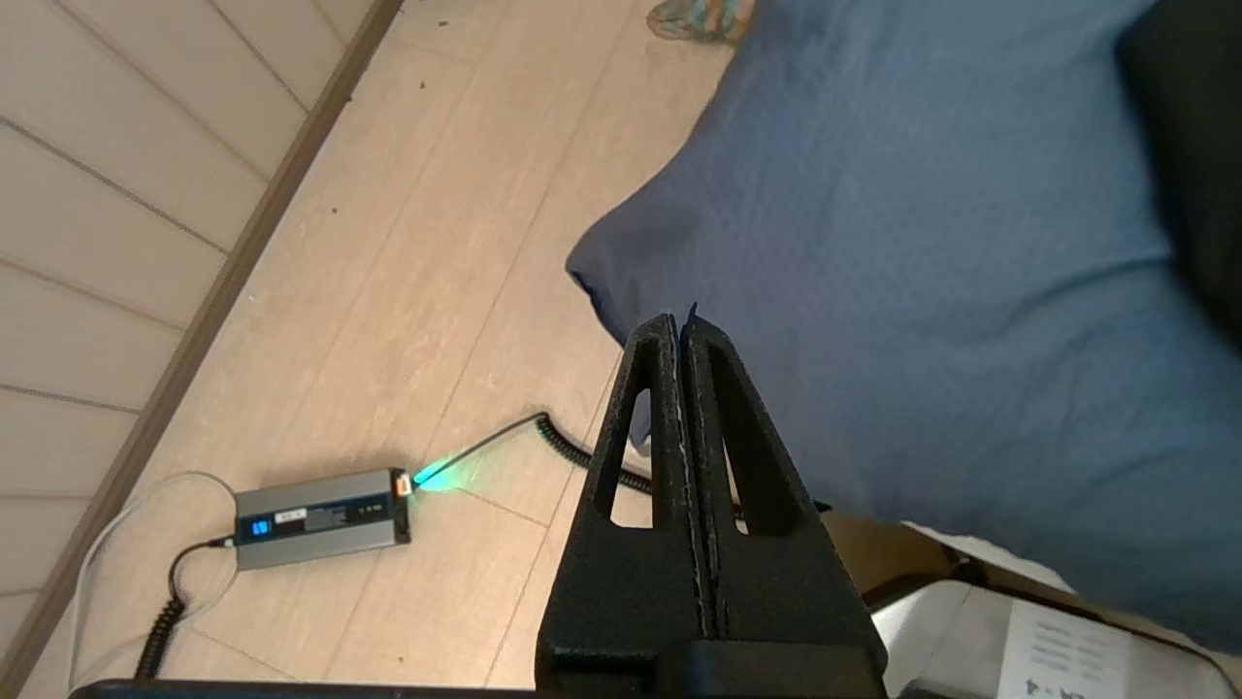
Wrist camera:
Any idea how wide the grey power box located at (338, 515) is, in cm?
about 12.6 cm
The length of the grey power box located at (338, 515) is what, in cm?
about 29.0 cm
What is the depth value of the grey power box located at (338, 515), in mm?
about 1031 mm
